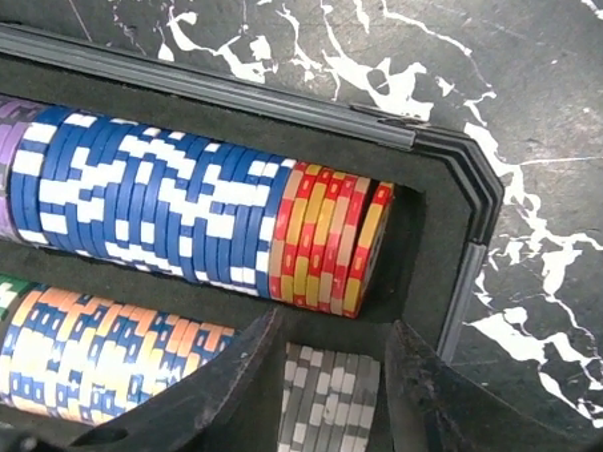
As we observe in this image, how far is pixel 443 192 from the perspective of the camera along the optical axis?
0.504ft

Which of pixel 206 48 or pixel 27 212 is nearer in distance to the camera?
pixel 27 212

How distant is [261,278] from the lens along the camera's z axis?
0.490ft

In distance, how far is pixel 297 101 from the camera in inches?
6.11

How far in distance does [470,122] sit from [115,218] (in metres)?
0.12

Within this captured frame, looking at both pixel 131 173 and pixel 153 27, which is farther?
pixel 153 27

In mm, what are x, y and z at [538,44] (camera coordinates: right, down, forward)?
(78, -60, 187)

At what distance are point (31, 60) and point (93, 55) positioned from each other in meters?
0.02

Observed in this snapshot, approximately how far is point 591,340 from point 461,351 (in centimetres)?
4.9

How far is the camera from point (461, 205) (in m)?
0.15

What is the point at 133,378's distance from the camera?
158mm

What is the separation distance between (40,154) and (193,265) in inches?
1.82

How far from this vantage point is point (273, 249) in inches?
5.71

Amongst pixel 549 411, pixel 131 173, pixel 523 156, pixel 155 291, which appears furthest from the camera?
pixel 549 411

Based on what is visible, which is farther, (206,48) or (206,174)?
(206,48)

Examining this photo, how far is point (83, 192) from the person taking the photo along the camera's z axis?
0.15 m

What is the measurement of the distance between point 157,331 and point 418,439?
0.354 ft

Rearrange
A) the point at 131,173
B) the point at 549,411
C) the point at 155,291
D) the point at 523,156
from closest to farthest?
the point at 131,173
the point at 155,291
the point at 523,156
the point at 549,411

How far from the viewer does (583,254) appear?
20.1 centimetres

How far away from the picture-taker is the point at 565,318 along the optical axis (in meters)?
0.21

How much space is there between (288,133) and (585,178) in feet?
0.36

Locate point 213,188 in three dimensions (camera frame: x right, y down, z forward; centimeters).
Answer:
(-2.2, -0.9, 14.6)

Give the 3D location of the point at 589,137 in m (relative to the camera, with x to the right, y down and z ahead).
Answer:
(0.098, -0.030, 0.192)
